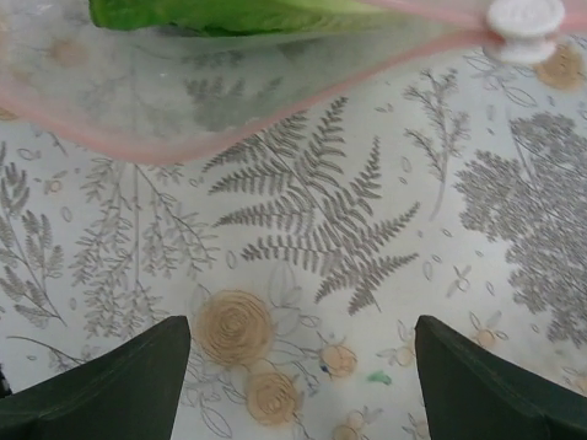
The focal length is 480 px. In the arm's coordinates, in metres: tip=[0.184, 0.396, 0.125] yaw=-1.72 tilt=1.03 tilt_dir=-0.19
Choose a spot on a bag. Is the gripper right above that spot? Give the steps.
Bag: pixel (155, 95)
Where the gripper would land: (289, 332)
Gap right in the picture ~ -0.075 m
Gap up in the picture ~ 0.128 m
Picture right, in the arm's axes = (cos(yaw), sin(yaw)) = (cos(-1.72), sin(-1.72)) = (-0.149, -0.989)
Picture up, in the arm's axes = (-sin(yaw), cos(yaw)) = (0.989, -0.149)
Move = gap right * picture right + gap up * picture up = -0.075 * (-0.149, -0.989) + 0.128 * (0.989, -0.149) = (0.138, 0.055) m
New position = tip + move = (0.184, 0.396) + (0.138, 0.055) = (0.322, 0.451) m
Length of the move = sqrt(0.138**2 + 0.055**2) = 0.149 m
Lined up (within 0.02 m)? 0.149 >= 0.02, so no
